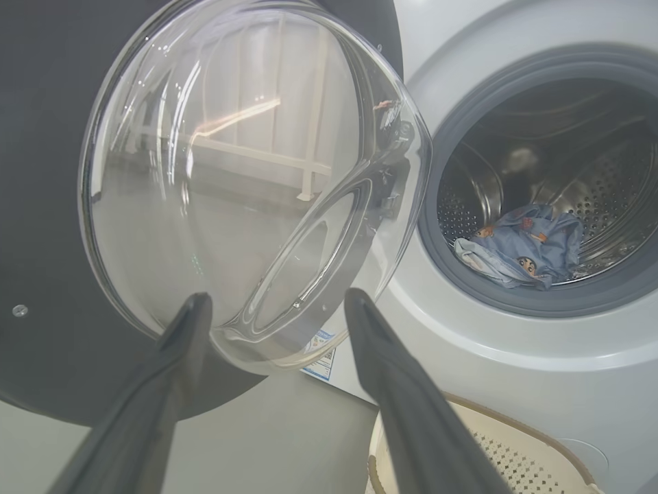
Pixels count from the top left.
Q: distance between the surface at [37, 205] and the surface at [135, 208] in cm? A rough figure will do. Write numbers in words. -> Five centimetres
What is the depth value of the surface at [37, 205] in cm? A rough figure will do. Write numbers in words. -> Fifteen centimetres
Determine whether the surface at [424, 263] is located at a distance greater than 40 centimetres from the camera. -> Yes
